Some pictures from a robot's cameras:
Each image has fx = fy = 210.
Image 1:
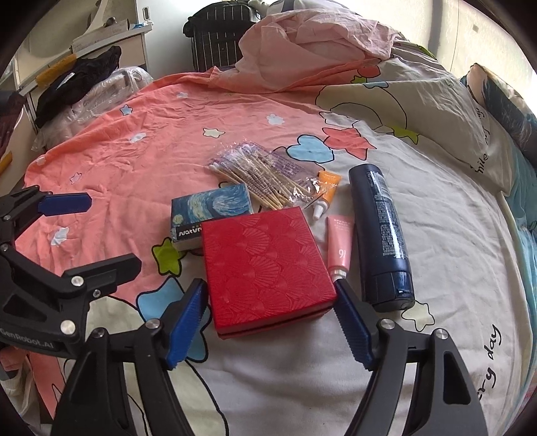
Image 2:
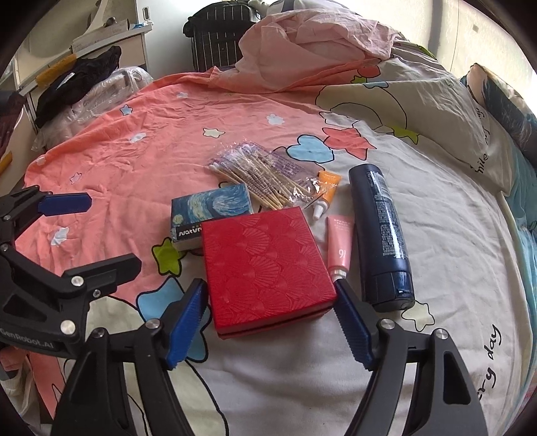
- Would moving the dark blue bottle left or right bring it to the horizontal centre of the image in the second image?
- Left
